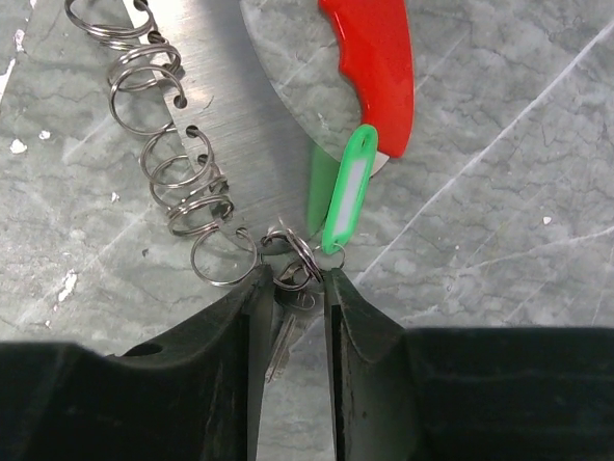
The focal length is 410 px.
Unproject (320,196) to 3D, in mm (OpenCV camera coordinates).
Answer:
(5, -13, 152)

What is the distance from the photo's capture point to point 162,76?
13.0 centimetres

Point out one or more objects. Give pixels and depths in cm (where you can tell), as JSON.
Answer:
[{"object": "plain metal key", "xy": [287, 337], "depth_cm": 16.5}, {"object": "keyring", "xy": [298, 265]}, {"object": "curved red key", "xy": [374, 52], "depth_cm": 14.2}, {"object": "bright green key", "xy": [347, 192], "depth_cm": 14.7}]

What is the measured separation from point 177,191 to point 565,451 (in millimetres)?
131

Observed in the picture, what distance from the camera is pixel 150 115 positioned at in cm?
13.3

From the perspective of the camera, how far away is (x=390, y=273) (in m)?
0.170

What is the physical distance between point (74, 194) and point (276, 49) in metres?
0.082

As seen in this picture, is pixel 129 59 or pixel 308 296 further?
pixel 308 296

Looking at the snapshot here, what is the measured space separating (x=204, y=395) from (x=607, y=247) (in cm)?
21.5

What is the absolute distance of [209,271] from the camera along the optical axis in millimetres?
150

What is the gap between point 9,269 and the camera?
0.436ft

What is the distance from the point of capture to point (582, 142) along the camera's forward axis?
0.180 m

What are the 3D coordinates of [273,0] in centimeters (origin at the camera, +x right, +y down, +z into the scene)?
(-1.1, -7.6, 13.4)

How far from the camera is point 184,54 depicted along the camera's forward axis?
0.131 meters

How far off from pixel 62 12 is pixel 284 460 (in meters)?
0.185

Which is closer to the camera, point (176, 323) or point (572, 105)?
point (176, 323)

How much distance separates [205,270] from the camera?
0.149 m

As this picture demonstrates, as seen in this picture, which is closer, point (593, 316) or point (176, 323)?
point (176, 323)
